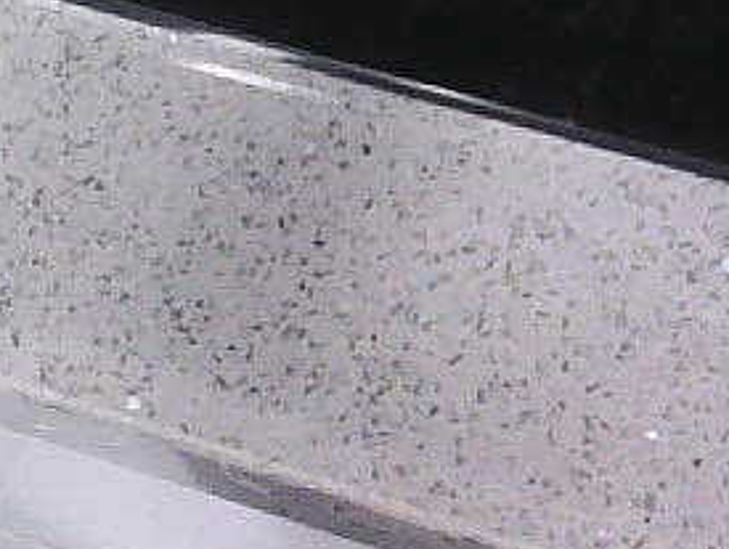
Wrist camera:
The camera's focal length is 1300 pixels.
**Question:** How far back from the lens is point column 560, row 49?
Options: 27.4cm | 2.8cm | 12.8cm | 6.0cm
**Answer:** 27.4cm

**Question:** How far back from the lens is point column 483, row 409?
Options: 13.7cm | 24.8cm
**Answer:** 24.8cm

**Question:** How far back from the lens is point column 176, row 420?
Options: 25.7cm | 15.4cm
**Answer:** 25.7cm

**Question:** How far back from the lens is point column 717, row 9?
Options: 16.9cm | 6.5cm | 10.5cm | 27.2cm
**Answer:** 27.2cm

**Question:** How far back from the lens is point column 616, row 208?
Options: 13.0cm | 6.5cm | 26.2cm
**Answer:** 26.2cm

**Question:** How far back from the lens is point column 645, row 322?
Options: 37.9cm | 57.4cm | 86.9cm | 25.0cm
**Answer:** 25.0cm

